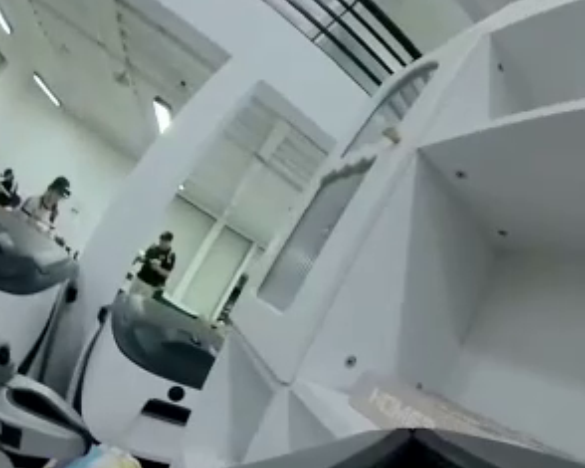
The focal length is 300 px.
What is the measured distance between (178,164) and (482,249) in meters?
1.723

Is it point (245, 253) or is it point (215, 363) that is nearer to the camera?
point (215, 363)

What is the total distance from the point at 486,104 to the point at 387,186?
0.861ft

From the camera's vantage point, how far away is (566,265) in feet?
0.969

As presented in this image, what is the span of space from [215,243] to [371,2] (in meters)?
5.605

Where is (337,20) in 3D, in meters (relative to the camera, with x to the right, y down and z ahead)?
(0.242, -1.777, 2.323)

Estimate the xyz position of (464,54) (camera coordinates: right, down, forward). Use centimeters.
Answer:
(25.1, -30.5, 40.5)

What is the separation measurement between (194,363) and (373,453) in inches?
40.85

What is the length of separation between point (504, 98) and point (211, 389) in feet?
2.458

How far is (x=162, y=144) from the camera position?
176.2 centimetres

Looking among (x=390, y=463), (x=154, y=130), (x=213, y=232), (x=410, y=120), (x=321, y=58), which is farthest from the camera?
(x=213, y=232)

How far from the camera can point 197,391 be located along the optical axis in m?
0.952

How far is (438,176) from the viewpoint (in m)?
0.365

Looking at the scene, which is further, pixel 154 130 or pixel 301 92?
pixel 154 130

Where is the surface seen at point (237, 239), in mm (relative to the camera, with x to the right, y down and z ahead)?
(-1211, 125, 7060)

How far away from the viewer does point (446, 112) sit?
0.374 metres

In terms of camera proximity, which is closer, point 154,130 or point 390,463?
point 390,463

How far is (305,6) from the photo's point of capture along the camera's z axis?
7.528 feet

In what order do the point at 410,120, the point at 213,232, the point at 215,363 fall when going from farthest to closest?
the point at 213,232 > the point at 215,363 > the point at 410,120

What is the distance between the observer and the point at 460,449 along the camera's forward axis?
7.0 cm

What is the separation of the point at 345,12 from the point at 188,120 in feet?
5.534

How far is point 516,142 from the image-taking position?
24.7 centimetres

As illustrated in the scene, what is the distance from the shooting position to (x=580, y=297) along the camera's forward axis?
0.257 meters
